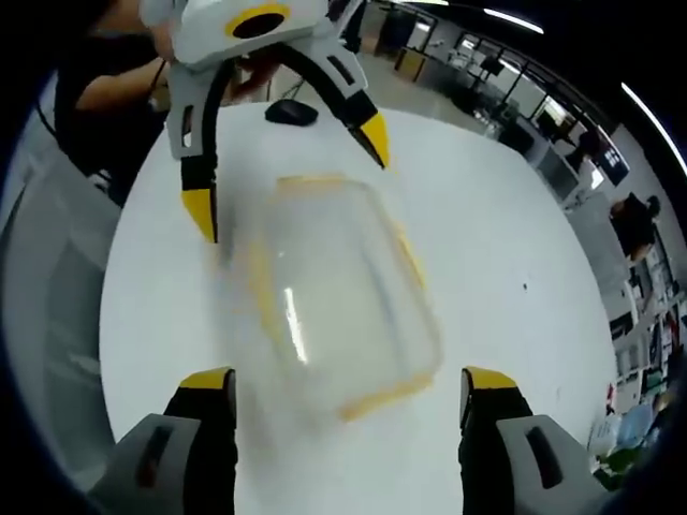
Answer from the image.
Camera distance of pixel (x=455, y=256)? It's 27.8 cm away.
the depth at pixel (x=454, y=190)? Roughly 35.4 cm.
distance pixel (x=455, y=256) and pixel (x=470, y=362) The distance is about 13.7 cm.
